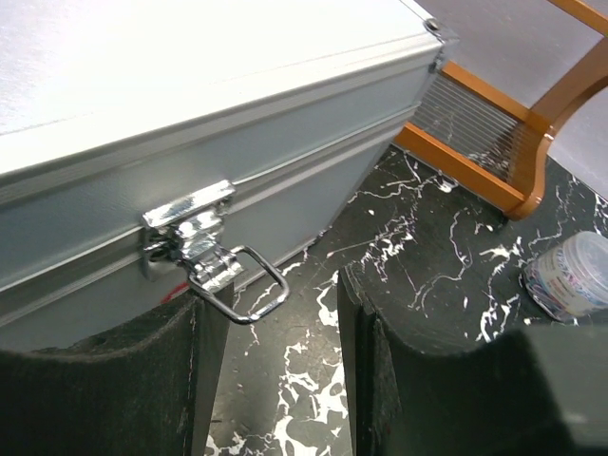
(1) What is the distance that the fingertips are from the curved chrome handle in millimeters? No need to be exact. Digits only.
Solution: 36
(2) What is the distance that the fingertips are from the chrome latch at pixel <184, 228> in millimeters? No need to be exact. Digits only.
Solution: 53
